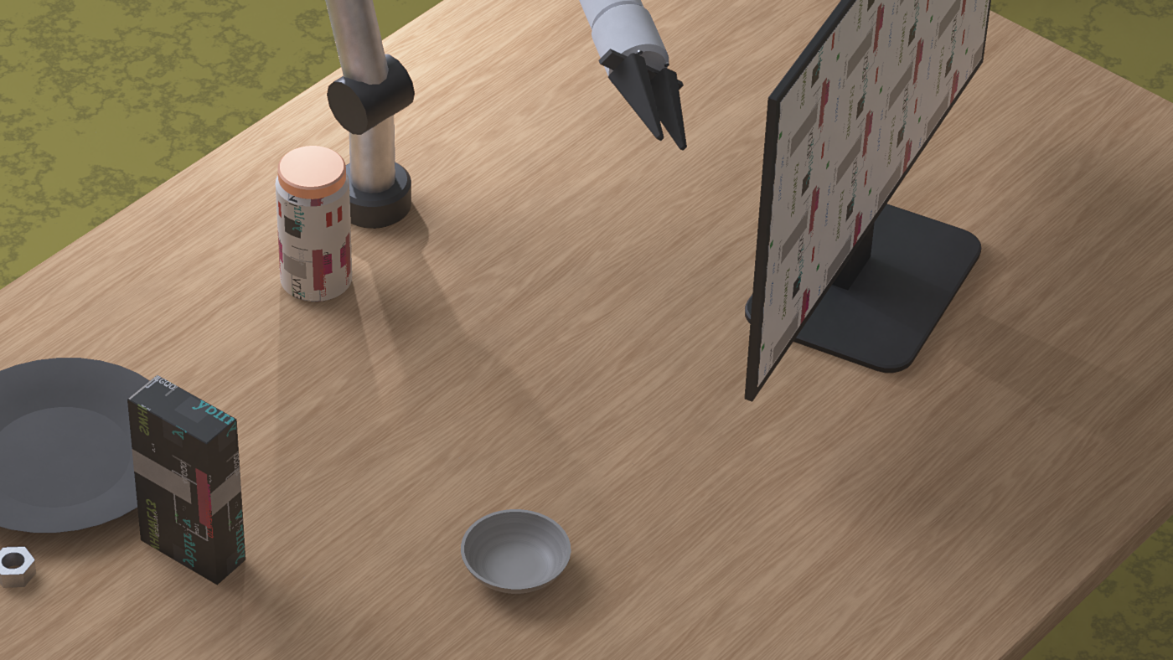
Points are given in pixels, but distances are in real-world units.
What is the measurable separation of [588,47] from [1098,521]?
2.665 feet

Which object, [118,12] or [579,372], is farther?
[118,12]

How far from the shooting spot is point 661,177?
3313 millimetres

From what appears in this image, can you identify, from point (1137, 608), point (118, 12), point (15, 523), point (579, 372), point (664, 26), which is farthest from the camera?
point (118, 12)

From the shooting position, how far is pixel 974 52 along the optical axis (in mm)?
3289

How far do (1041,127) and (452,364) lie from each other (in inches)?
27.20

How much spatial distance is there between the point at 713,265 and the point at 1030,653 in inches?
32.20

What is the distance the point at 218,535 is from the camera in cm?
285.8

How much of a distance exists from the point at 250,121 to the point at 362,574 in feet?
5.430

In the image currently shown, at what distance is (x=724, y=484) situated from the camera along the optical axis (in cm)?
300.0

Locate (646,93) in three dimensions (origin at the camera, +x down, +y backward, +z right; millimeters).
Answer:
(-204, -2880, 52)

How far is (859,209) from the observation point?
3.083m

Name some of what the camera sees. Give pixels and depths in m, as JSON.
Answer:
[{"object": "plate", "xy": [65, 444], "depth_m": 3.012}, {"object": "nut", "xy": [19, 573], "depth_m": 2.876}]

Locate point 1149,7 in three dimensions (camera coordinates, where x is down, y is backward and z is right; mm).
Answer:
(-454, -4703, 794)

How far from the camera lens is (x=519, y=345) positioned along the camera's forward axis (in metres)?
3.129

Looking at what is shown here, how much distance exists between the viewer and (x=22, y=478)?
2.978 metres

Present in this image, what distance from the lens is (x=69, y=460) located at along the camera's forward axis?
299.7 cm

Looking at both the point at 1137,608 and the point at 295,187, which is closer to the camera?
the point at 295,187
